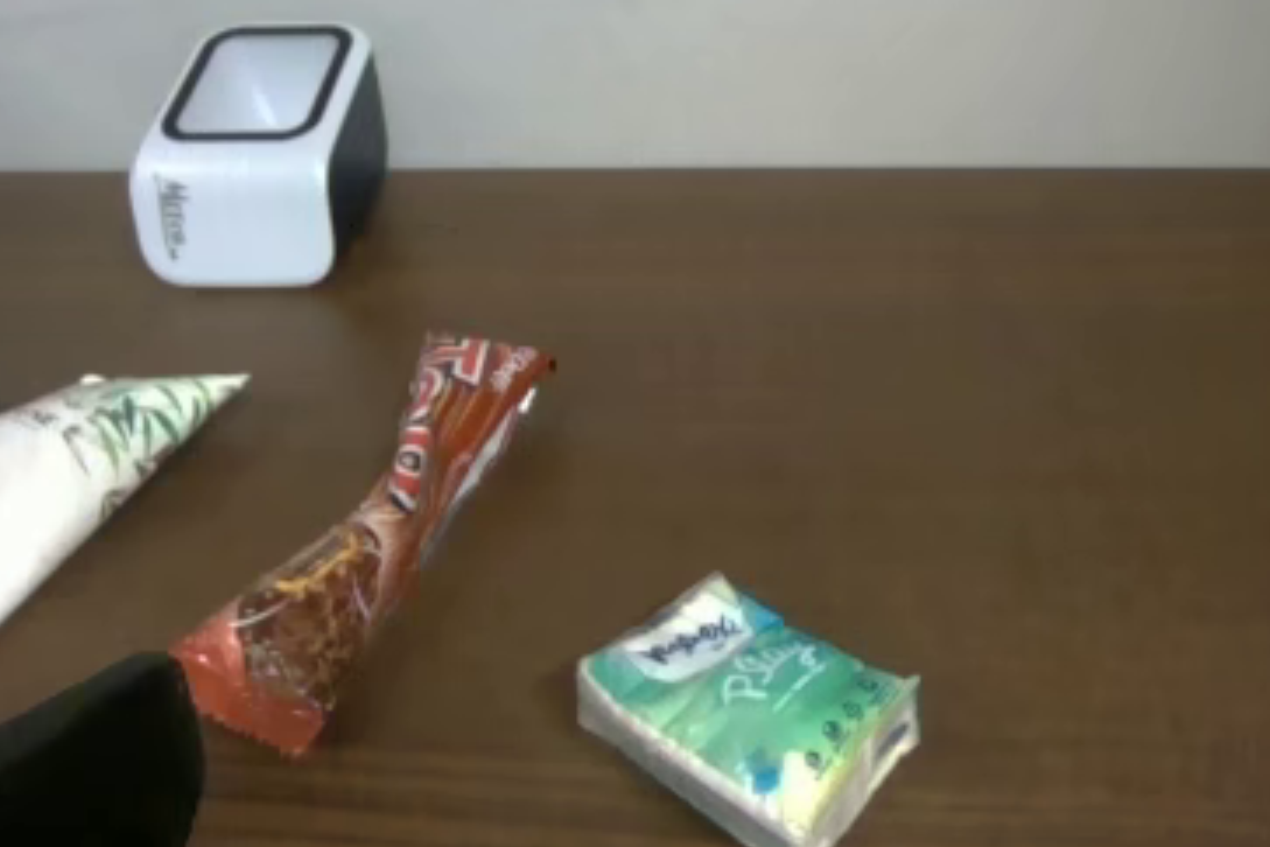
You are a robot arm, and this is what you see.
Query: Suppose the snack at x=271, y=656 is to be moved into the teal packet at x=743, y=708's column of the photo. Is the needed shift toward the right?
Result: Yes.
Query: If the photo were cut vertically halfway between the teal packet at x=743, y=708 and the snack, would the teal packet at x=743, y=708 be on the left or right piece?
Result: Right.
